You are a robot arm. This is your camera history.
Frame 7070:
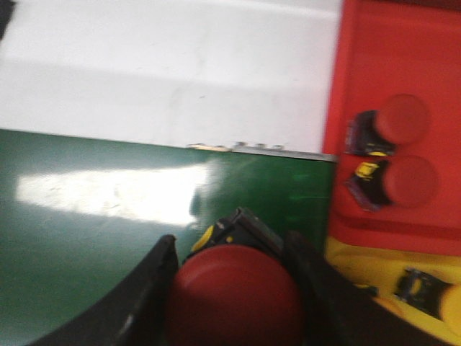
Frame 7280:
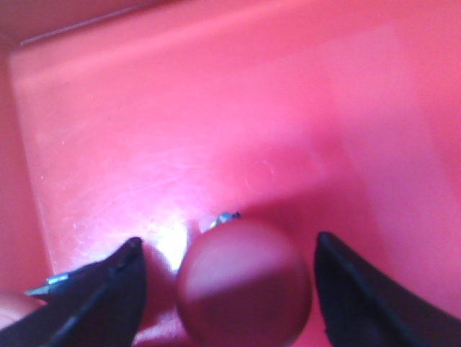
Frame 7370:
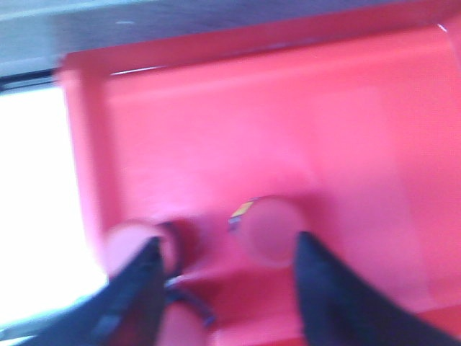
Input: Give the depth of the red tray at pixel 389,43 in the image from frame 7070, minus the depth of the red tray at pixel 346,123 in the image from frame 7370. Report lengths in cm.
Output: 6.6 cm.
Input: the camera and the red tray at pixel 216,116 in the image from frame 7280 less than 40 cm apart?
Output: Yes.
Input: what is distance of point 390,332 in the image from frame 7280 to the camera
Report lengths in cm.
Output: 6.7 cm.
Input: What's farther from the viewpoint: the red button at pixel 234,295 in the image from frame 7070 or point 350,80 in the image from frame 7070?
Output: Point 350,80 in the image from frame 7070.
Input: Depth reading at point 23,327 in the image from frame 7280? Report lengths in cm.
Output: 6.7 cm.
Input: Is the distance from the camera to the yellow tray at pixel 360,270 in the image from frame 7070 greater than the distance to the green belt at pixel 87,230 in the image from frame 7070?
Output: Yes.
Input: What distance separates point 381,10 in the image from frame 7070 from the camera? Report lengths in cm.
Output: 34.4 cm.
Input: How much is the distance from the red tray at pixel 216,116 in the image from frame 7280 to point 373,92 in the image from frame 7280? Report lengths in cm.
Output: 7.9 cm.
